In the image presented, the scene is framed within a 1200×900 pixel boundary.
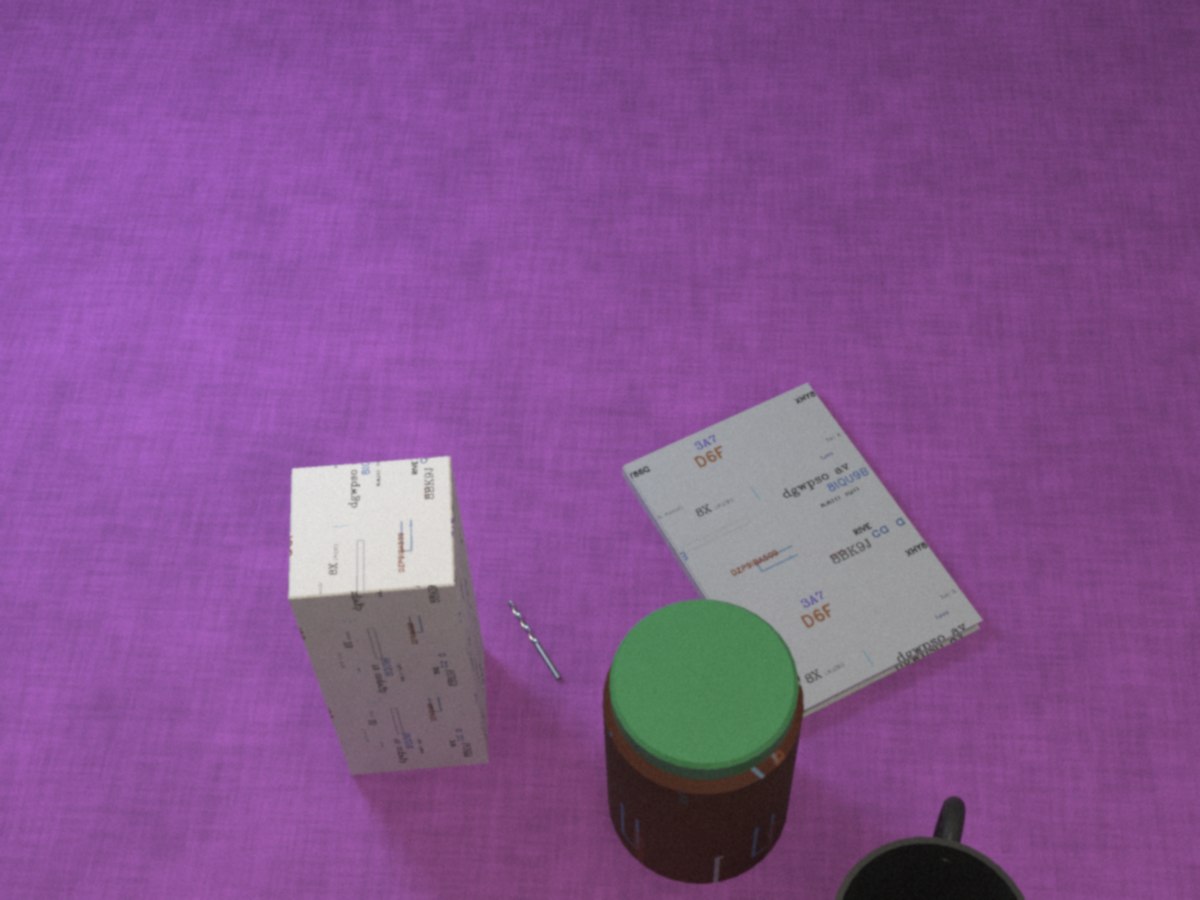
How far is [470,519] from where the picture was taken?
968 millimetres

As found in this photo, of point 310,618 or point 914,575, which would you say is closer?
point 310,618

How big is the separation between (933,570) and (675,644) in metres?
0.218

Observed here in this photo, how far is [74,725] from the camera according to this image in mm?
903

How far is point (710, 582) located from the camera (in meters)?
0.930

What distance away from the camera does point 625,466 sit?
3.192 feet

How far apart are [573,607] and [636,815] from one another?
16.1 cm

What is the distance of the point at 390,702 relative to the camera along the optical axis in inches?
32.26

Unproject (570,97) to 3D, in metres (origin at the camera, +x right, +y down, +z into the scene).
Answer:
(-0.020, -0.233, 1.150)

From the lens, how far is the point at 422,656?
0.784 m

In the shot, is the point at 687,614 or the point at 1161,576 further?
the point at 1161,576

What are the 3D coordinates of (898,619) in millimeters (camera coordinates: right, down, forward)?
(157, 89, 914)

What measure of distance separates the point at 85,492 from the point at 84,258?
0.176 meters

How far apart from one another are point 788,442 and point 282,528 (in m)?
0.287

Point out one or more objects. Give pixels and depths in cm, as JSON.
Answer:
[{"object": "mug", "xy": [930, 867], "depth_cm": 77.5}, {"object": "book", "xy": [803, 543], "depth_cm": 94.2}]

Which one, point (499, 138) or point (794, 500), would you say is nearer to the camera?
point (794, 500)

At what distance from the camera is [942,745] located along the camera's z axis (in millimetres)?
884

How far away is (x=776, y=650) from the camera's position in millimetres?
766
